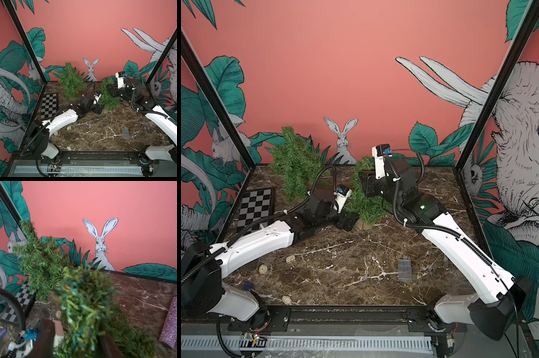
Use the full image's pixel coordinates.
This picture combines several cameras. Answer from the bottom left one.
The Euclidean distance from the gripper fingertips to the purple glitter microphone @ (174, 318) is 45 centimetres.
